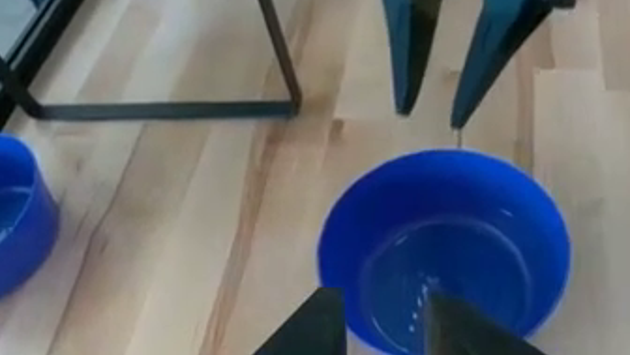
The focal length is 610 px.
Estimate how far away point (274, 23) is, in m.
0.369
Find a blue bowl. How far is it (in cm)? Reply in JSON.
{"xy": [445, 224], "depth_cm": 34.7}
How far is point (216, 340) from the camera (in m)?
0.336
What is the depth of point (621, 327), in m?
0.297
